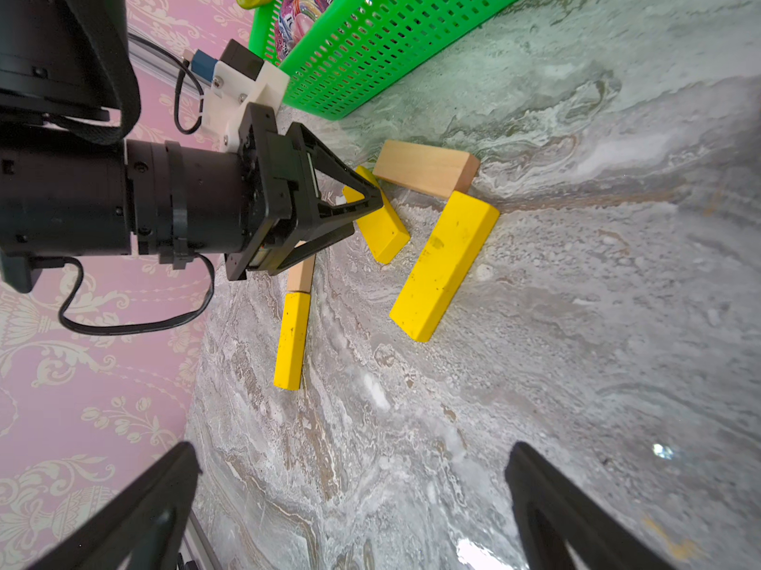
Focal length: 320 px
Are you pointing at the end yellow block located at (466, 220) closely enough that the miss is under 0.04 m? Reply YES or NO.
NO
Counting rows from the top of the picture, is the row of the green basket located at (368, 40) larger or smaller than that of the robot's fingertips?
The row number is smaller for the green basket located at (368, 40).
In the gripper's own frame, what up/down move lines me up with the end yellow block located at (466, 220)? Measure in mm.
The up/down offset of the end yellow block located at (466, 220) from the tool axis, in gripper coordinates, is 31 mm up.
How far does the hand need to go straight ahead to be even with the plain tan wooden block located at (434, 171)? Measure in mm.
Close to 168 mm.
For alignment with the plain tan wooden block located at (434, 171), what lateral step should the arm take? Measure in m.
It's 0.059 m right.
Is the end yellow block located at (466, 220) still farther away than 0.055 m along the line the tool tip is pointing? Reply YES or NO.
YES
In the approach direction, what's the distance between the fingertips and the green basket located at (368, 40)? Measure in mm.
227 mm forward.
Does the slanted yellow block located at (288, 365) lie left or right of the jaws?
Left, as far as I can tell.
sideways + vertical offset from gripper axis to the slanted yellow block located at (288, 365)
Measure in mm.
It's 60 mm left and 124 mm down in the gripper's frame.
